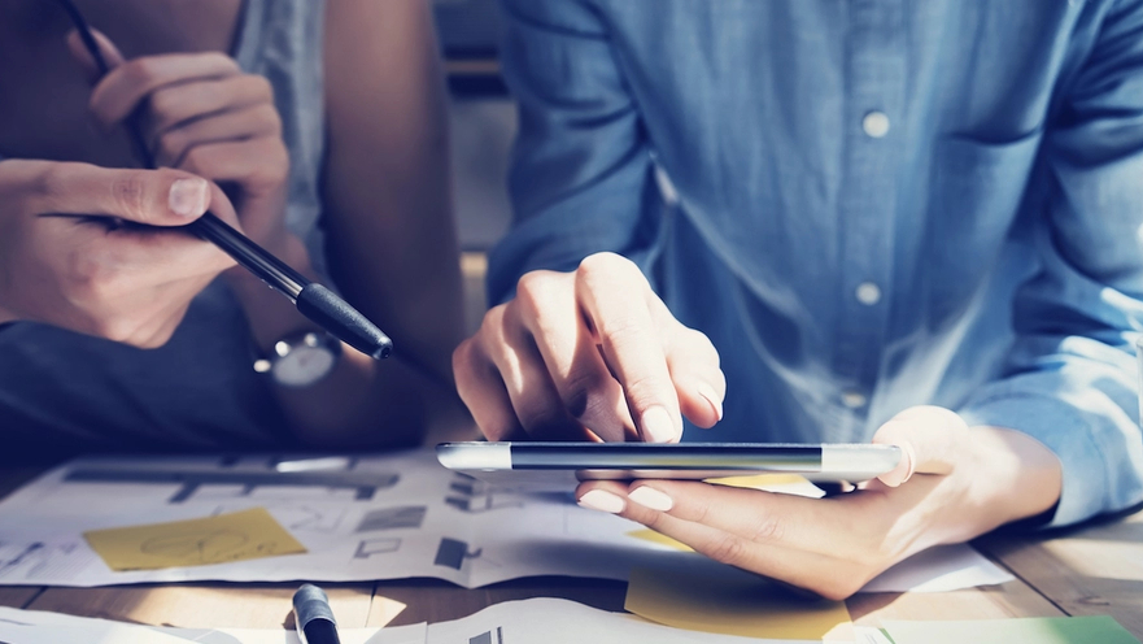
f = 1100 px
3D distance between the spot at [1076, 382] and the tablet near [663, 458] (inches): 13.7
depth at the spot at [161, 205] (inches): 24.0
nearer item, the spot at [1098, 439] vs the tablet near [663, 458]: tablet near [663, 458]
